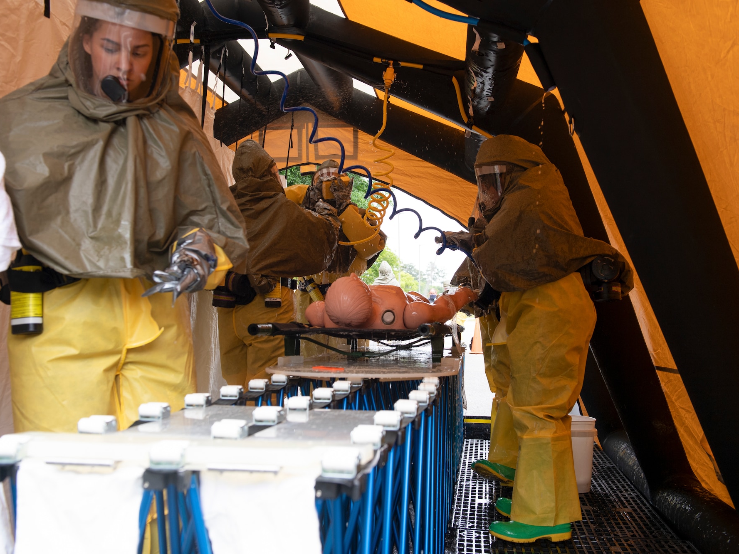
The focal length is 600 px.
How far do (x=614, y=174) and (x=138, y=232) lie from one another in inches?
63.8

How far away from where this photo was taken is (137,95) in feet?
6.06

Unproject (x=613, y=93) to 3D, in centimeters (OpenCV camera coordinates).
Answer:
(85, -64, 207)

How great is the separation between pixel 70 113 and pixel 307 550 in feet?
4.82

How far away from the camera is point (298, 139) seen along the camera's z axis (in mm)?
6044

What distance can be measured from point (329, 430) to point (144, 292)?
0.87 metres

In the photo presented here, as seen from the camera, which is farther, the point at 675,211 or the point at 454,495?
the point at 454,495

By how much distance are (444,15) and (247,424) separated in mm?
2064

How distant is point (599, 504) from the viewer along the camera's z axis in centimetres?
337

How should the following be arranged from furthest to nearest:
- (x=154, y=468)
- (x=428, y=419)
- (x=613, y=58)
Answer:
(x=613, y=58), (x=428, y=419), (x=154, y=468)

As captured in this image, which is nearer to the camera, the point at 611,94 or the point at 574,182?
the point at 611,94

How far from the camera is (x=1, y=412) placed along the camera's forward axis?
2488mm

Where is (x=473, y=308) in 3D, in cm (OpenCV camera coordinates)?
(75, 22, 430)

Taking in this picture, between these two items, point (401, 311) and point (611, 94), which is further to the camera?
point (401, 311)

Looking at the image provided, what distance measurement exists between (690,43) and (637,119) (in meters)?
0.28

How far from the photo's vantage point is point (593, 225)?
342cm

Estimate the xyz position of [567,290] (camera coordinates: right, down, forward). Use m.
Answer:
(0.93, 0.06, 2.80)

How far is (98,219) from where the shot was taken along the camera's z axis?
5.62 ft

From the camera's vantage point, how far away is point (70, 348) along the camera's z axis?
5.57 ft

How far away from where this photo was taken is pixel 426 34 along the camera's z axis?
447 cm

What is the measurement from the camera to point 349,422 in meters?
1.26

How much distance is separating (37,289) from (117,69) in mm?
691

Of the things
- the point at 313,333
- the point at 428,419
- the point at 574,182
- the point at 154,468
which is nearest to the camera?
the point at 154,468
